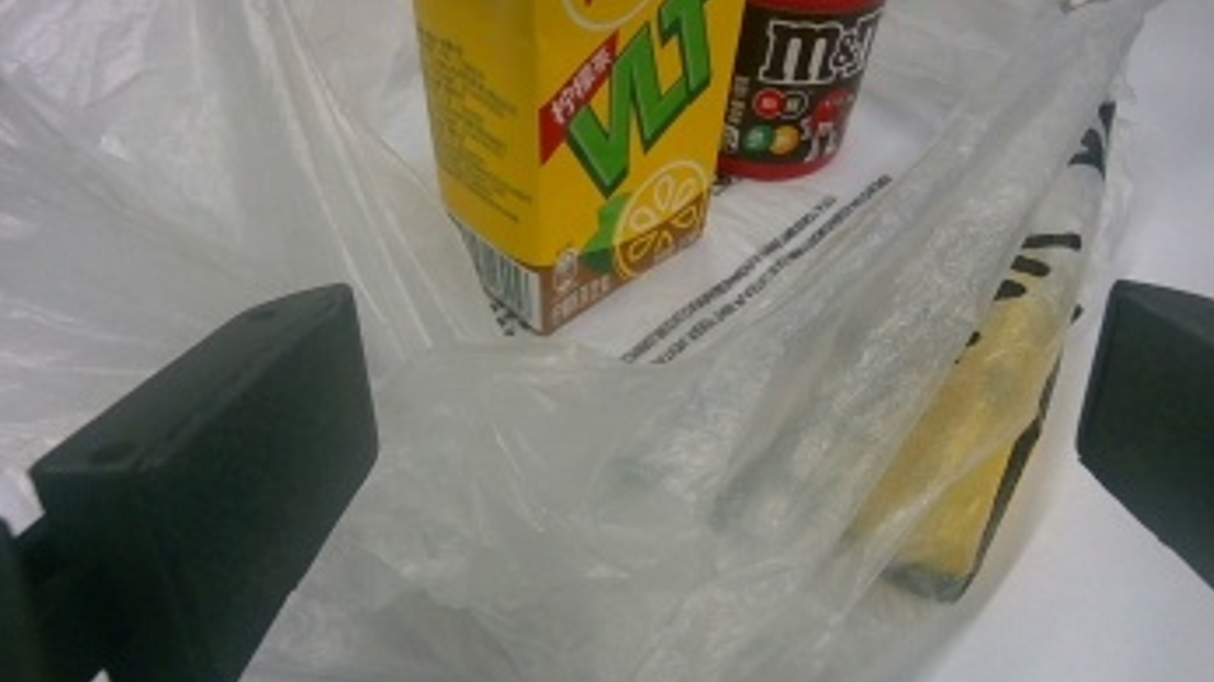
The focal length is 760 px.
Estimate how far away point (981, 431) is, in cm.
15.3
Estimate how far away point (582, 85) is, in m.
0.154
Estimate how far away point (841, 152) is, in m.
0.263
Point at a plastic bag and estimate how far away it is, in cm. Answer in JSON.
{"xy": [655, 603], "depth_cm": 10.5}
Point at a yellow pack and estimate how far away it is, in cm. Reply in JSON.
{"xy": [579, 8], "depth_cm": 14.0}
